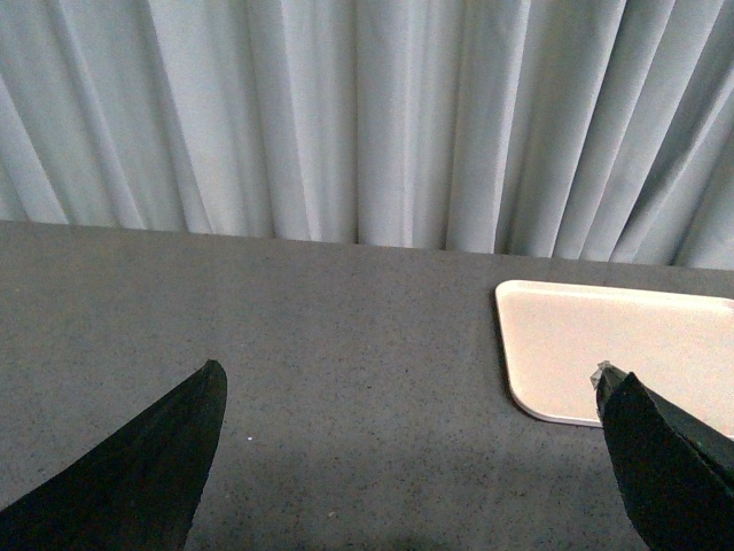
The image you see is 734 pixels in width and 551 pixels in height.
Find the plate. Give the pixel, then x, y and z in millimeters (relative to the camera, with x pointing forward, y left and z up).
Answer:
(619, 343), at (494, -276, -67)

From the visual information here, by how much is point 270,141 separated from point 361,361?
33.8 centimetres

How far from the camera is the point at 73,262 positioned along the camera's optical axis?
2.135ft

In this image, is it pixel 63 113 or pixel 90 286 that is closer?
pixel 90 286

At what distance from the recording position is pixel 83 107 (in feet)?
2.026

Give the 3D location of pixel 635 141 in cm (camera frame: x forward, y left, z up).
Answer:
(55.1, -32.7, 17.0)

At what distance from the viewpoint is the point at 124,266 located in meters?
0.638

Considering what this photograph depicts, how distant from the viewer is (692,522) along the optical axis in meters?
0.073

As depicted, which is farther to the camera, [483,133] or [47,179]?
[47,179]

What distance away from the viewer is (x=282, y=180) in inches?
25.69

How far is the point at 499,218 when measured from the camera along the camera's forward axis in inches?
26.25

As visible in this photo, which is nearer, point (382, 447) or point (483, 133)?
point (382, 447)

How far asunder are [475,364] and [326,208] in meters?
0.349

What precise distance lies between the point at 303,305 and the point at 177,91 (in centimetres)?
31.5

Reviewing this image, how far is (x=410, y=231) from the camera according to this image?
0.692m

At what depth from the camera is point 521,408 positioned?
41.0 centimetres

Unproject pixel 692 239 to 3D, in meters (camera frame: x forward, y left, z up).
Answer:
(0.640, -0.460, 0.061)

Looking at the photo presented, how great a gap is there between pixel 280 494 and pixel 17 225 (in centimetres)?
72.4
